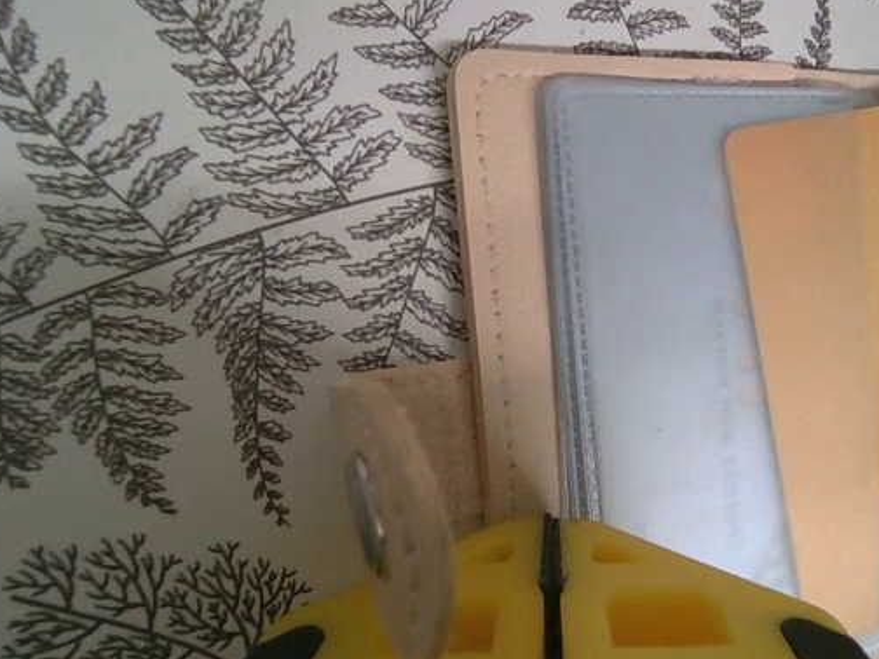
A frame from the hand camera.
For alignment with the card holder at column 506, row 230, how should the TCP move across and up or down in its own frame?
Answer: left 0.006 m; up 0.040 m
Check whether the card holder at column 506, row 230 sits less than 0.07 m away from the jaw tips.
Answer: yes
